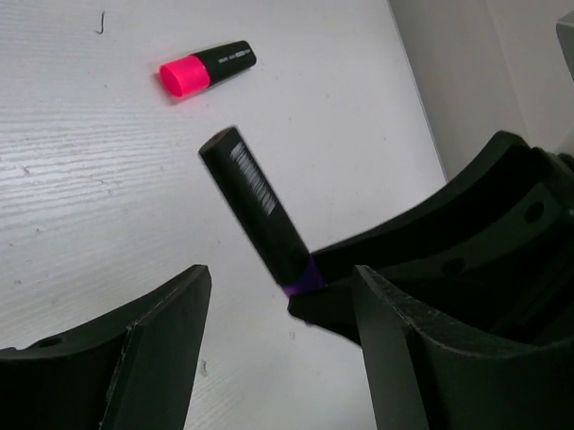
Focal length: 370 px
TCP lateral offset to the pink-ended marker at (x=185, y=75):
left by 7.4 centimeters
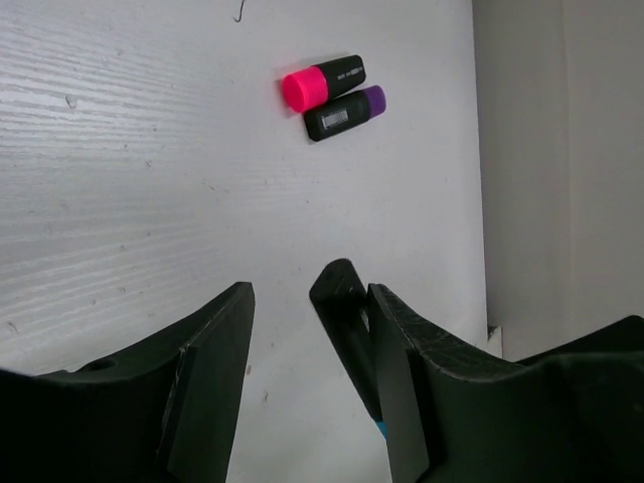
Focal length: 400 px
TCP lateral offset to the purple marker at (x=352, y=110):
right by 2.9 centimeters
